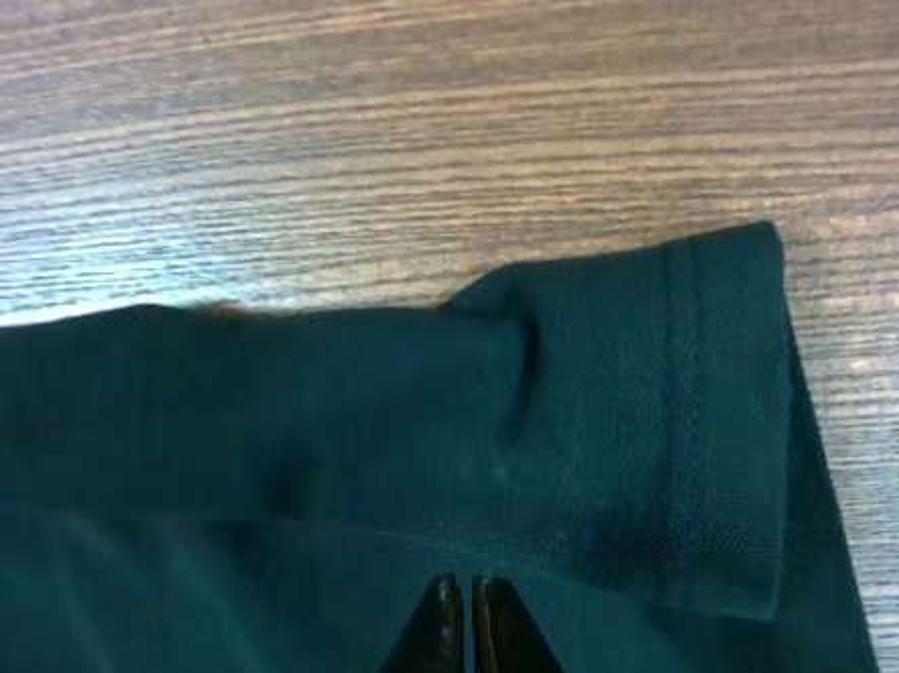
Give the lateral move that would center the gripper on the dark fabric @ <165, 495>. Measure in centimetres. 6.8cm left
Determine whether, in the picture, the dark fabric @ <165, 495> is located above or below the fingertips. above
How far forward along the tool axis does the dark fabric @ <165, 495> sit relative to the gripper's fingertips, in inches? 1.7in
